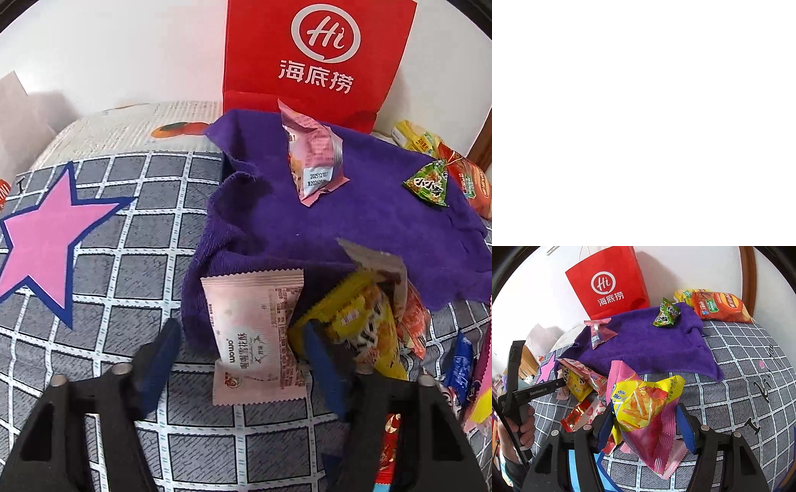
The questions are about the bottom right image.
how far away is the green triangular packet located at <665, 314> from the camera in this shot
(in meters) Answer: The green triangular packet located at <665, 314> sits about 0.246 m away.
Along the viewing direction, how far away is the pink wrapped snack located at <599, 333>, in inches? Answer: 10.9 in, roughly.
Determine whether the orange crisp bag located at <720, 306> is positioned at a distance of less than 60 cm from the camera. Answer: Yes
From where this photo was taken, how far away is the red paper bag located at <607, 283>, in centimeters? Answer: It's 26.7 cm away.
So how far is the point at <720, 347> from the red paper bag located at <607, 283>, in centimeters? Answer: The distance is about 36.0 cm.
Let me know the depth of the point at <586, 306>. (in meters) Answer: It's roughly 0.334 m from the lens.
